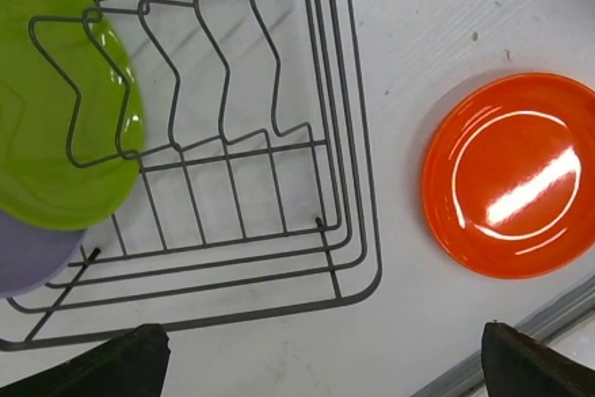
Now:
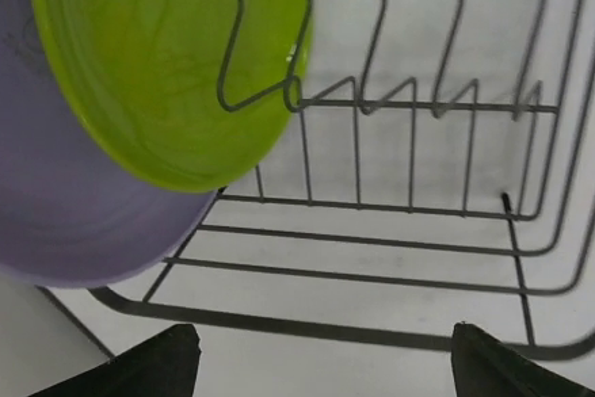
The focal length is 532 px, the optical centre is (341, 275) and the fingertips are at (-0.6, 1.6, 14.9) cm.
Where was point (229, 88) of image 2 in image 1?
[78, 152]
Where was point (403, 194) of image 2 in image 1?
[238, 231]
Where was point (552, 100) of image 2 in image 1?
[321, 135]
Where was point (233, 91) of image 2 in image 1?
[82, 155]
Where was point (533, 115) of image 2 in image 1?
[312, 149]
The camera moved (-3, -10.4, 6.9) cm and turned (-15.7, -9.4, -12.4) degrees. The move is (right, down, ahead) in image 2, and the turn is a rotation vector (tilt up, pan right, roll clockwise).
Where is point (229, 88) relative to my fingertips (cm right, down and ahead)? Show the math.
Match in image 1: (78, 152)
Lens distortion: small
With the camera's turn undone = (78, 152) rotated by (15.7, 9.4, 12.4) degrees = (204, -52)
Disparity in y = -52 - 88 = -140 px
Pixels from centre = -52 - 275 = -327 px
Depth = (focal length * move down - pixels from centre * move ahead) / disparity = (532 * (-10.4) - (-327) * 6.9) / (-140) = (-5532.8 - (-2256.3)) / (-140) = -3276.5 / (-140) = 23.4 cm
Right of the camera = (x - centre x) * depth / focal length = (229 - 341) * 23.4 / 532 = -4.9 cm
Down from the camera = (y - centre y) * depth / focal length = (88 - 275) * 23.4 / 532 = -8.2 cm
From the fingertips = (right, down, depth) - fingertips = (-4.9, -8.2, 23.4) - (-0.6, 1.6, 14.9) = (-4.3, -9.8, 8.5) cm
Is that point where the fingertips would close? no
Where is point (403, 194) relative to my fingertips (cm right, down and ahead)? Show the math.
Match in image 1: (238, 231)
Lens distortion: small
With the camera's turn undone = (238, 231) rotated by (15.7, 9.4, 12.4) degrees = (351, 67)
Disparity in y = 67 - 194 = -127 px
Pixels from centre = 67 - 275 = -208 px
Depth = (focal length * move down - pixels from centre * move ahead) / disparity = (532 * (-10.4) - (-208) * 6.9) / (-127) = (-5532.8 - (-1435.2)) / (-127) = -4097.6 / (-127) = 32.3 cm
Right of the camera = (x - centre x) * depth / focal length = (403 - 341) * 32.3 / 532 = 3.8 cm
Down from the camera = (y - centre y) * depth / focal length = (194 - 275) * 32.3 / 532 = -4.9 cm
From the fingertips = (right, down, depth) - fingertips = (3.8, -4.9, 32.3) - (-0.6, 1.6, 14.9) = (4.4, -6.5, 17.4) cm
Is that point where the fingertips would close? no
